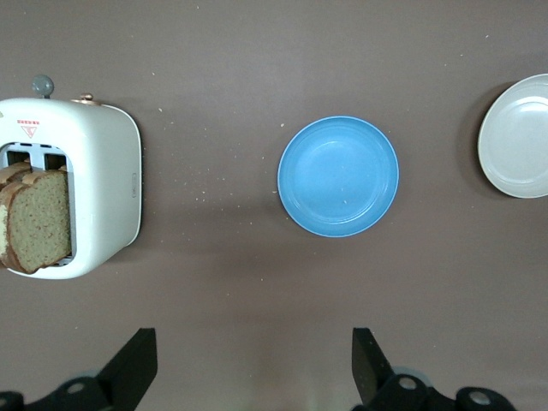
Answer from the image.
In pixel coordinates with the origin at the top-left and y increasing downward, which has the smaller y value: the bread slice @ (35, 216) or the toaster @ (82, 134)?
the toaster
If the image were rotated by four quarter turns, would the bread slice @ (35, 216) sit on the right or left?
left
